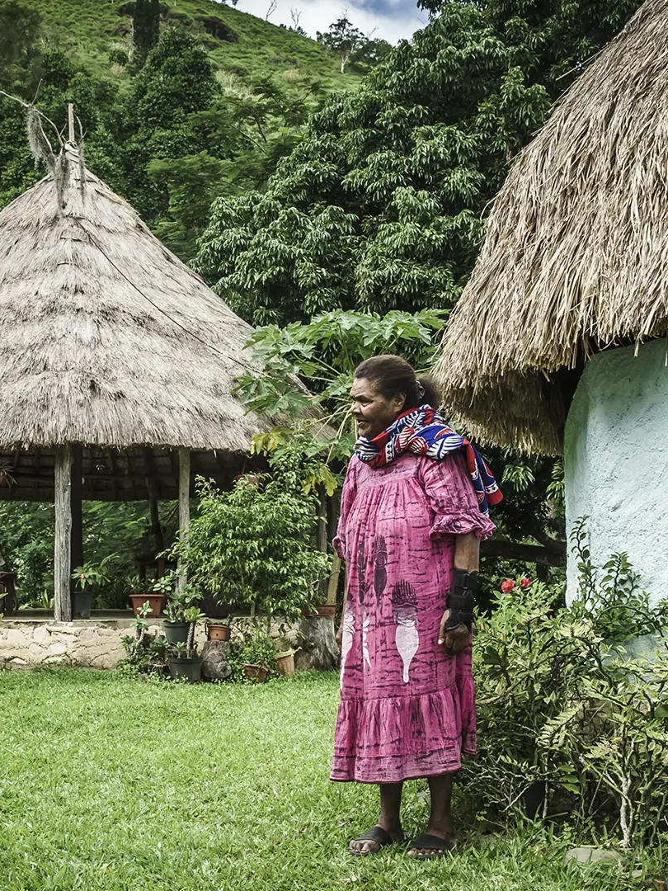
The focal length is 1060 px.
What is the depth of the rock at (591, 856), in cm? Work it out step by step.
Endpoints: (565, 854), (623, 858)
Physical size ≈ 18.9 cm
Size in the image = √((623 − 565)² + (858 − 854)²) = 58 px
Depth = focal length × physical size ÷ size in the image = 1060 × 18.9 ÷ 58 = 345.4 cm
